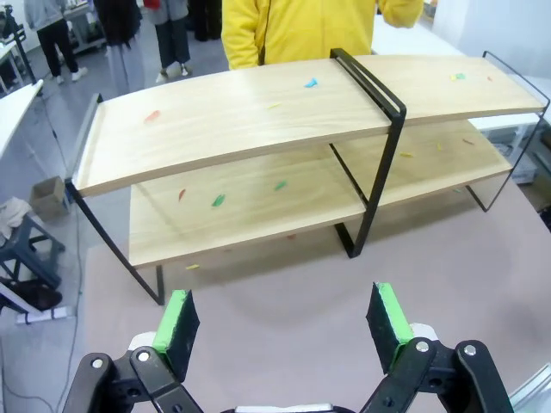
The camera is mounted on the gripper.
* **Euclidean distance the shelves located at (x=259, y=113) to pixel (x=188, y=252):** 24 cm
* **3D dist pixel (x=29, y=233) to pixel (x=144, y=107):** 153 cm
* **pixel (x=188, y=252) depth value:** 47 cm
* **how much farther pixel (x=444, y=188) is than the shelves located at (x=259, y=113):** 15 cm
